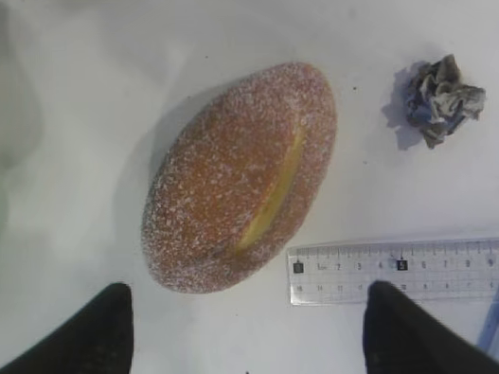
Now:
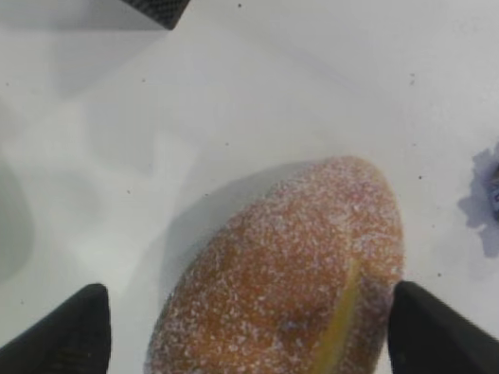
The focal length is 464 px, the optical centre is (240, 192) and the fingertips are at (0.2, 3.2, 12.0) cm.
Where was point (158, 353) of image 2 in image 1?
[158, 191]
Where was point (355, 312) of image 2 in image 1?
[299, 162]
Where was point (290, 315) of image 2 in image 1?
[254, 160]
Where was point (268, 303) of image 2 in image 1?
[239, 151]
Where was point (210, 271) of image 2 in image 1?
[198, 131]
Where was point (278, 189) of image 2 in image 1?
[248, 78]
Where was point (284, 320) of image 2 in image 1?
[250, 163]
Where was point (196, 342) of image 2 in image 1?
[187, 178]
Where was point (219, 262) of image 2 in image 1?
[204, 125]
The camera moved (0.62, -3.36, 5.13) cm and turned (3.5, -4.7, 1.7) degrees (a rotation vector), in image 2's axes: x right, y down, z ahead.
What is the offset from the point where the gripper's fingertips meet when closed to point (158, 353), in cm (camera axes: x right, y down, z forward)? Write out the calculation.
In image 1: (158, 191)
Lens distortion: small
With the camera's turn undone = (158, 191) rotated by (-3.5, 4.7, -1.7) degrees = (197, 221)
Disparity in y = 221 − 353 = -132 px
Pixels from centre = 221 − 192 = 29 px
Depth = (focal length × move down − pixels from centre × move ahead) / disparity = (464 × (-3.36) − 29 × 5.13) / (-132) = (-1559.04 − 148.77) / (-132) = -1707.81 / (-132) = 12.9 cm
Right of the camera = (x − centre x) × depth / focal length = (158 − 240) × 12.9 / 464 = -2.3 cm
Down from the camera = (y − centre y) × depth / focal length = (353 − 192) × 12.9 / 464 = 4.5 cm
Offset = (right, down, depth) − fingertips = (-2.3, 4.5, 12.9) − (0.2, 3.2, 12.0) = (-2.5, 1.3, 0.9) cm
Between the fingers? maybe
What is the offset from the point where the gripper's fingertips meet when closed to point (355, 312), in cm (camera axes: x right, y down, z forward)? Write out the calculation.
In image 1: (299, 162)
Lens distortion: small
With the camera's turn undone = (299, 162) rotated by (-3.5, 4.7, -1.7) degrees = (337, 188)
Disparity in y = 188 − 312 = -124 px
Pixels from centre = 188 − 192 = -4 px
Depth = (focal length × move down − pixels from centre × move ahead) / disparity = (464 × (-3.36) − (-4) × 5.13) / (-124) = (-1559.04 − (-20.52)) / (-124) = -1538.52 / (-124) = 12.4 cm
Right of the camera = (x − centre x) × depth / focal length = (355 − 240) × 12.4 / 464 = 3.1 cm
Down from the camera = (y − centre y) × depth / focal length = (312 − 192) × 12.4 / 464 = 3.2 cm
Offset = (right, down, depth) − fingertips = (3.1, 3.2, 12.4) − (0.2, 3.2, 12.0) = (2.9, 0.0, 0.4) cm
Between the fingers? maybe
